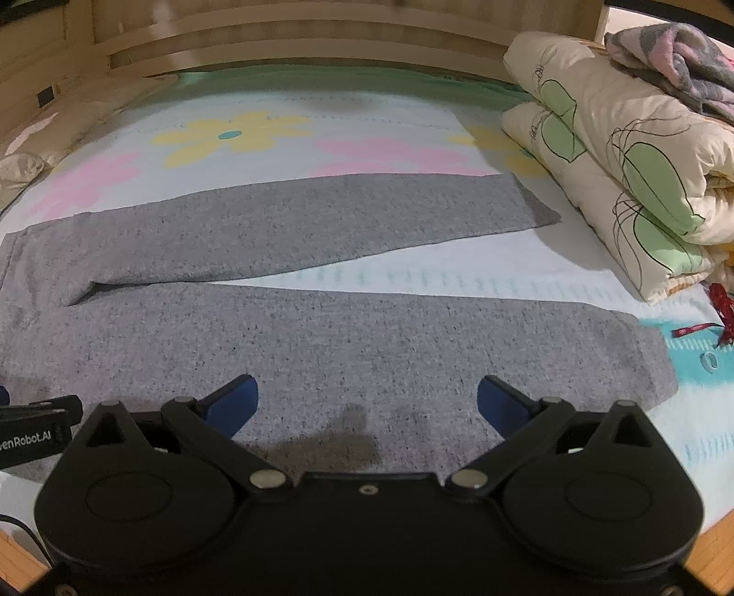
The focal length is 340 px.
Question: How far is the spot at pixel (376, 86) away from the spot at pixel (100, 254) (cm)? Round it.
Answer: About 84 cm.

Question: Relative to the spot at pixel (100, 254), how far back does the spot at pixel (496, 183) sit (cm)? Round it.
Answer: About 20 cm.

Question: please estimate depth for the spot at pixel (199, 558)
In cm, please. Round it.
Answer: About 4 cm.

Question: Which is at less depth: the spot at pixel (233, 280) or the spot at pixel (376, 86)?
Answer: The spot at pixel (233, 280).

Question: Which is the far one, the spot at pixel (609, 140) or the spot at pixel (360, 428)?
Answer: The spot at pixel (609, 140).

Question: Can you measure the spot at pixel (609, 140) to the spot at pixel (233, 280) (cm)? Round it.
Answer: About 48 cm.

